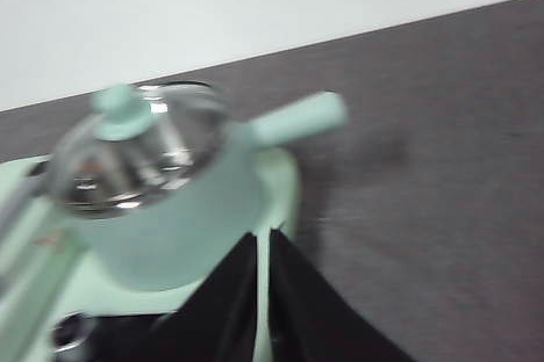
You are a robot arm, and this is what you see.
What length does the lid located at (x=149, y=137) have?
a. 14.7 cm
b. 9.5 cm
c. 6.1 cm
a
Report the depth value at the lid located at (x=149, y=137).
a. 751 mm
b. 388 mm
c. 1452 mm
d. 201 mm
b
